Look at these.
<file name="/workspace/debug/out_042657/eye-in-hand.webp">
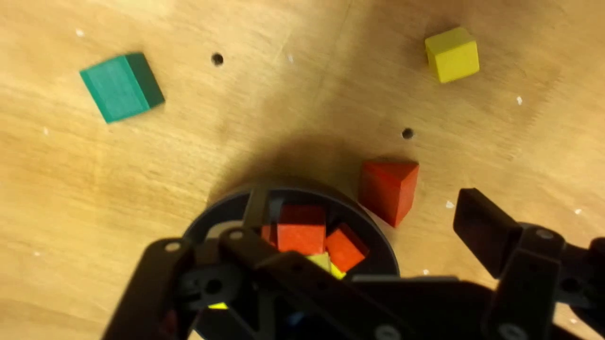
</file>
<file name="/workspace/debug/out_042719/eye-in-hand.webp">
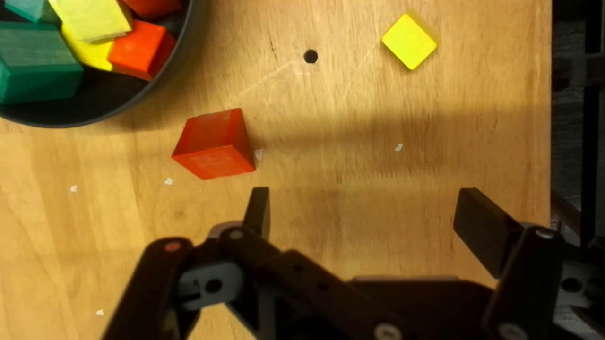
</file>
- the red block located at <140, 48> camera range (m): 0.217
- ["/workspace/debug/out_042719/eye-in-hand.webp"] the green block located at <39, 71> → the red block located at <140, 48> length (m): 0.055
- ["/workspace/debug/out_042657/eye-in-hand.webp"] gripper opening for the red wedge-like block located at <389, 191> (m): 0.044
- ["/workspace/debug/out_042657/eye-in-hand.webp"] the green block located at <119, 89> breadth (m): 0.045
